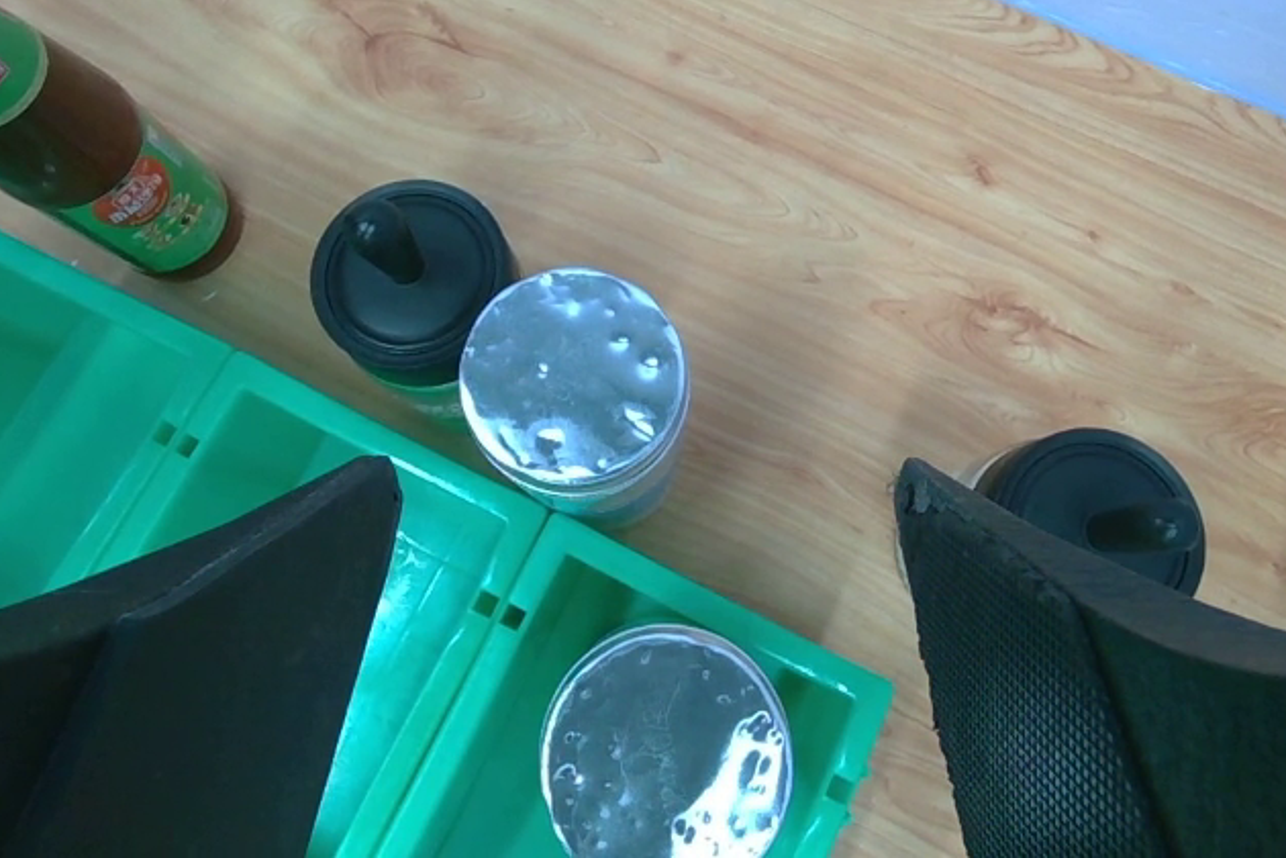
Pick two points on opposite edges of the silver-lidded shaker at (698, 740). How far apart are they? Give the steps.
Physical span ≈ 5.6 cm
Endpoints: (541, 740), (790, 740)
Span in pixels = 790 - 541 = 249 px
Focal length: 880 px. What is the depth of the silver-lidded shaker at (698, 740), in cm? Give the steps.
Distance from the camera = focal length × physical span / span in pixels = 880 × 5.6 / 249 = 19.8 cm
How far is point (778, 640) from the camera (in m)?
0.272
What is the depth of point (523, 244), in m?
0.388
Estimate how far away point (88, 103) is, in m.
0.278
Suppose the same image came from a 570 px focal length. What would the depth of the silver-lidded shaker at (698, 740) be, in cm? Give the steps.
Distance from the camera = focal length × physical span / span in pixels = 570 × 5.6 / 249 = 12.8 cm
